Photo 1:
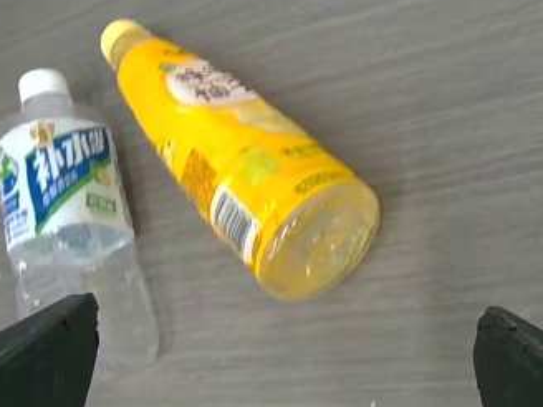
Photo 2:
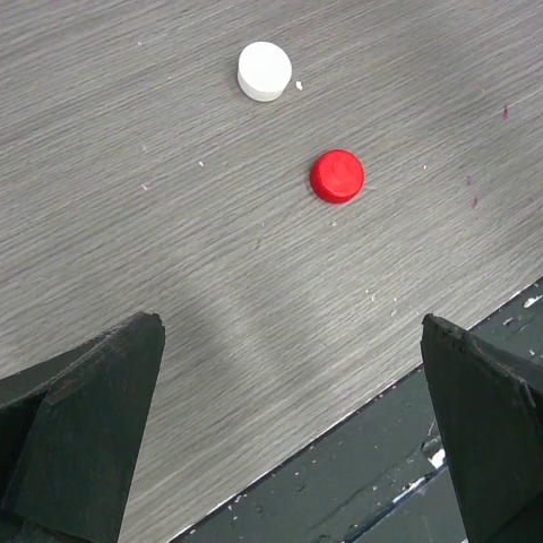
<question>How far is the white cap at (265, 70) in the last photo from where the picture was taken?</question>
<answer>258 millimeters</answer>
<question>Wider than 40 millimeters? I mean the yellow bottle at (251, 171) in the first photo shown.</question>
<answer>Yes</answer>
